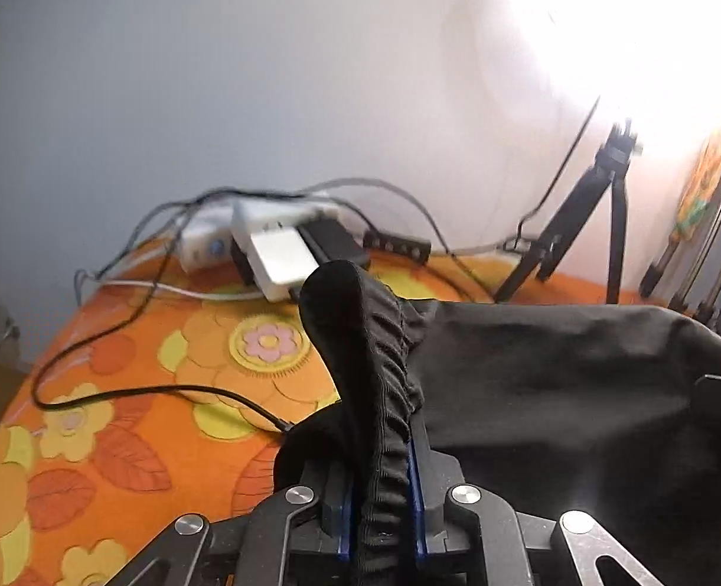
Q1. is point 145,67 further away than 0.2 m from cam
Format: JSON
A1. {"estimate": true}

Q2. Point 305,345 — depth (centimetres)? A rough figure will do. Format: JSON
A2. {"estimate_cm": 26}

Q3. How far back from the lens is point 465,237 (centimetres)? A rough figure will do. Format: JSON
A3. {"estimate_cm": 40}

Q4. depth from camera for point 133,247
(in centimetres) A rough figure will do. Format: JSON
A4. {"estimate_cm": 35}

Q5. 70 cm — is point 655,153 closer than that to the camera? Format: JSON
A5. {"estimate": true}

